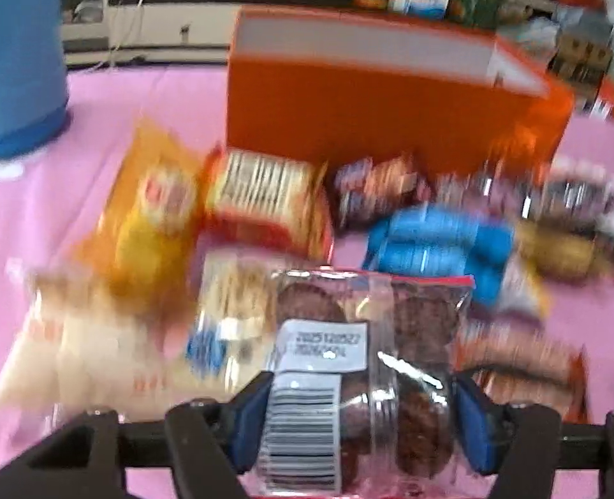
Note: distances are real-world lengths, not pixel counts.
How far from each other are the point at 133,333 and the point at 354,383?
129 millimetres

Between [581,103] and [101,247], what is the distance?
77.99 inches

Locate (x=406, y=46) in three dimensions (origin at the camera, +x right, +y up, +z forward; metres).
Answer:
(0.099, 0.215, 0.462)

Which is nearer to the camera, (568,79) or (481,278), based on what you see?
(481,278)

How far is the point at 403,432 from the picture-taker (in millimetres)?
118

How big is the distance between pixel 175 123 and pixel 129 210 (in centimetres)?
22.8

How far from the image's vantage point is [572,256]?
29.5 cm

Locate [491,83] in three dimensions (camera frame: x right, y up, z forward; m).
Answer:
(0.137, 0.129, 0.328)

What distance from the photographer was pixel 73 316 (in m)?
0.20

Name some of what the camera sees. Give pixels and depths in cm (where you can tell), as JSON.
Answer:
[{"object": "clear cookie pack", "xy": [366, 385]}, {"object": "orange box", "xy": [390, 103], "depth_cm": 33.1}]

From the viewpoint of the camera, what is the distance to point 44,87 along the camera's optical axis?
371 mm

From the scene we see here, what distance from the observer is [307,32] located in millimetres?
443

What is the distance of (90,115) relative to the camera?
44.3 centimetres

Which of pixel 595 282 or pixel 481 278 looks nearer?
pixel 481 278

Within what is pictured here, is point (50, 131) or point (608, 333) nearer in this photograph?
point (608, 333)

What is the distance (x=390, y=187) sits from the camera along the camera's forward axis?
1.048 ft

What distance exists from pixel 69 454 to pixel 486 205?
0.35 m

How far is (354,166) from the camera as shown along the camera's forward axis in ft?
1.19
